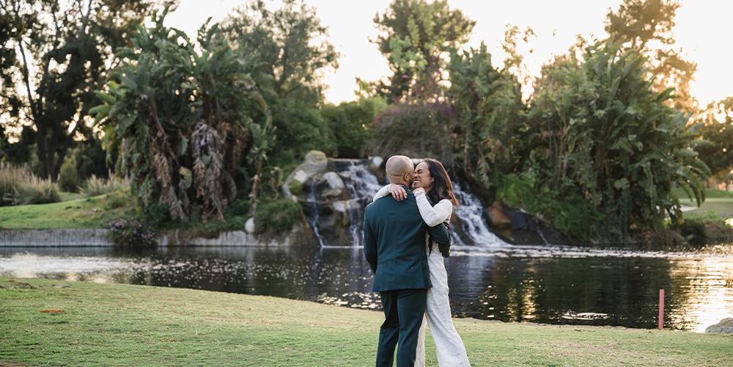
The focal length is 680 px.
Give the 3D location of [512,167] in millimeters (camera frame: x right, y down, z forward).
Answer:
(7273, -788, 33906)

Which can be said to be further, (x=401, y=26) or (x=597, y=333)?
(x=401, y=26)

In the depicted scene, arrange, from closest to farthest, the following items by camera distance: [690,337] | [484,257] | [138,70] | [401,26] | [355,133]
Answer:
[690,337]
[484,257]
[138,70]
[355,133]
[401,26]

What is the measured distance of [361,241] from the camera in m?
28.0

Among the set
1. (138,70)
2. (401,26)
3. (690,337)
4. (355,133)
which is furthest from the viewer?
(401,26)

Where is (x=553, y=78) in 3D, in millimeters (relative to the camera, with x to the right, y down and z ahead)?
(10099, -5694, 36719)

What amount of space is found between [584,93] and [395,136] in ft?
29.1

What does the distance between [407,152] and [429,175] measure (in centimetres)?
2697

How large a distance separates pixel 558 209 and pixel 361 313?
67.0 feet

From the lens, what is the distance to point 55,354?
613 cm

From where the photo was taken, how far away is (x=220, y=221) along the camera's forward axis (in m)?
28.1

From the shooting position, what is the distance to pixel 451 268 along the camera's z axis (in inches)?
760

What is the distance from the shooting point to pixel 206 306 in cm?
1029

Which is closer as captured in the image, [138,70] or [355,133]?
[138,70]

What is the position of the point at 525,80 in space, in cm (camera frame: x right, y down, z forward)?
(891, -576, 3791)

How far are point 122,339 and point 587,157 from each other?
2634 cm

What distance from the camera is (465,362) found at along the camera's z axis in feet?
16.8

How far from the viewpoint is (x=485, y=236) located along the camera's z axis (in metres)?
28.3

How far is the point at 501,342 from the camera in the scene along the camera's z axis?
7.31 m

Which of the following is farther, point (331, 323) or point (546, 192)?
point (546, 192)

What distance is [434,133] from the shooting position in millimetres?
32094

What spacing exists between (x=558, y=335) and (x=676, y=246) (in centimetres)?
2217

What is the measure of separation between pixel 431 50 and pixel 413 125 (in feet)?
40.7
